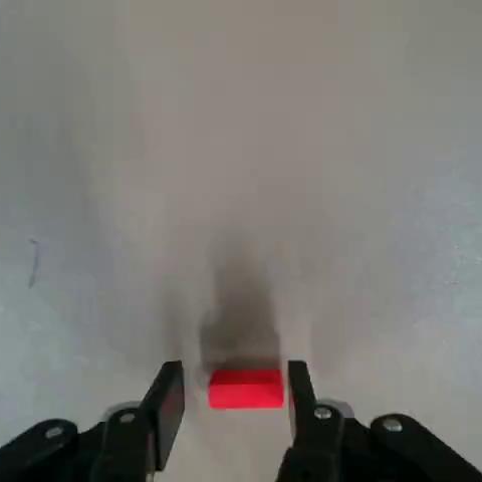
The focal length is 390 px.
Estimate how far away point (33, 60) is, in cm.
15.2
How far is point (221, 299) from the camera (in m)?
0.17
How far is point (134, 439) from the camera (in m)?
0.10
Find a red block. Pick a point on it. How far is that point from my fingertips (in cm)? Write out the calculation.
Where the fingertips would meet: at (238, 379), depth ≈ 15.6 cm
Red block: at (234, 389), depth ≈ 16.0 cm
Forward = object depth - fingertip depth = 16.0 - 15.6 = 0.4 cm
Right of the fingertips ≈ -0.2 cm
Down from the fingertips ≈ 0.6 cm
Total distance = sqrt(forward^2 + right^2 + down^2) = sqrt(0.4^2 + (-0.2)^2 + 0.6^2) = 0.7 cm
